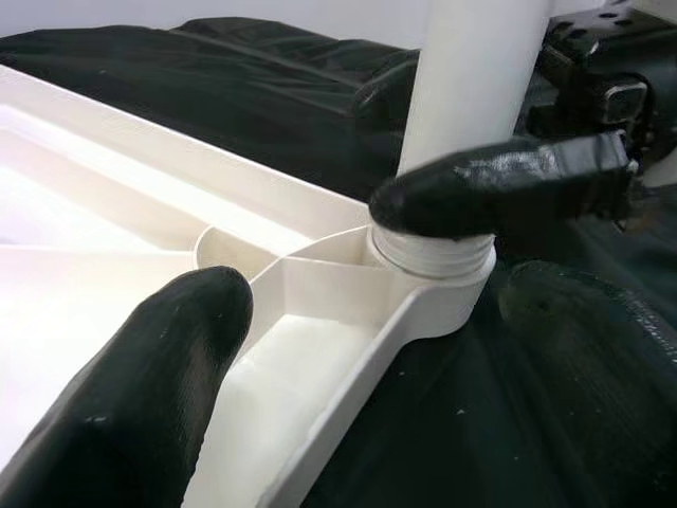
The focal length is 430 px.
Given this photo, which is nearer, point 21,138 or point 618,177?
point 618,177

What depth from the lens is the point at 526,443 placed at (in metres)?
0.15

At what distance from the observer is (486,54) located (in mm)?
124

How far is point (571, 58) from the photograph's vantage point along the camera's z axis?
0.14m

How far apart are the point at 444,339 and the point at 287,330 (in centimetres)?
6.5

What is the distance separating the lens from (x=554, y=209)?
126 mm

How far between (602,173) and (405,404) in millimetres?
99

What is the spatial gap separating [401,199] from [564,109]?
6.6 centimetres

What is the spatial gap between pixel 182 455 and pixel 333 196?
0.431 feet

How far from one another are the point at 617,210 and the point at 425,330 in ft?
0.26

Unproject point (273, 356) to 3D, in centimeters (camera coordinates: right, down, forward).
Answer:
(-2.7, 3.9, 16.1)

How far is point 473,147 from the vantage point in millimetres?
127

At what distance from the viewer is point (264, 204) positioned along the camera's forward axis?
210mm

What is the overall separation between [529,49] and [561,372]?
0.309 feet

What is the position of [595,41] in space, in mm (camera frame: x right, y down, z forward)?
(78, -65, 134)

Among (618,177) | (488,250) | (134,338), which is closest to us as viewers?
(134,338)

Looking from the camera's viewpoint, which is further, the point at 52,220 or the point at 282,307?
the point at 52,220

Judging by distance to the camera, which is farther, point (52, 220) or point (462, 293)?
point (52, 220)

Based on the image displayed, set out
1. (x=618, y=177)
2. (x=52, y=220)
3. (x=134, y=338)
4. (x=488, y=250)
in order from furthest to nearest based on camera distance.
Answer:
(x=52, y=220) > (x=488, y=250) > (x=618, y=177) > (x=134, y=338)

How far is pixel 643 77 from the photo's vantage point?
0.13m

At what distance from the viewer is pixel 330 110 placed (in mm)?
361

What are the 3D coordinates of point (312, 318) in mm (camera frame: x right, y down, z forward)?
(-13, 27, 173)

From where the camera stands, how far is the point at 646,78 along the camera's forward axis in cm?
12.9
